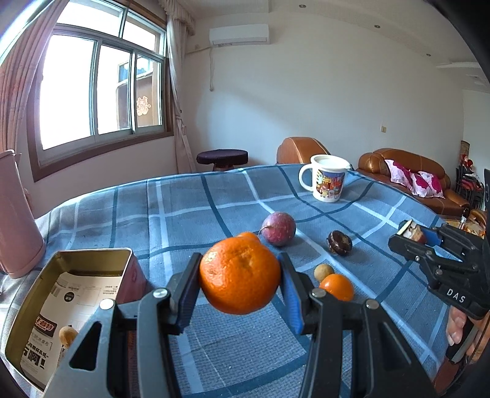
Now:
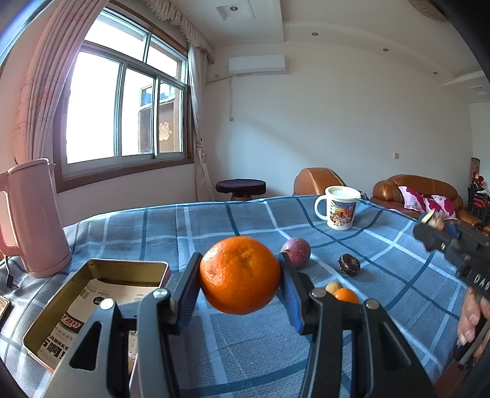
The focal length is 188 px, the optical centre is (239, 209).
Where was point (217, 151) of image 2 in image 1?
[198, 122]
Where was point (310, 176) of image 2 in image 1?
[294, 145]
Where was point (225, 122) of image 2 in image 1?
[206, 92]
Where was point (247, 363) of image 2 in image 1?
[225, 367]
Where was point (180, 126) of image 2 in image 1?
[159, 100]
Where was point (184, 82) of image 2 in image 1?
[163, 54]
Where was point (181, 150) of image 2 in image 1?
[160, 123]
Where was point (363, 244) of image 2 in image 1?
[353, 219]
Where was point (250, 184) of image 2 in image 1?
[232, 154]
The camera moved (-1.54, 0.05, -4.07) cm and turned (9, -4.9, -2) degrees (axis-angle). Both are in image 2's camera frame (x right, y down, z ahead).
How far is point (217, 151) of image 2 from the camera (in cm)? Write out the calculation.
Same point in image 1: (198, 122)
Lens distortion: too large to triangulate
Depth by eye ~ 258.7 cm
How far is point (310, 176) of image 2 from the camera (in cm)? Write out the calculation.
Same point in image 1: (294, 145)
Lens distortion: too large to triangulate
Depth by eye ~ 142.2 cm
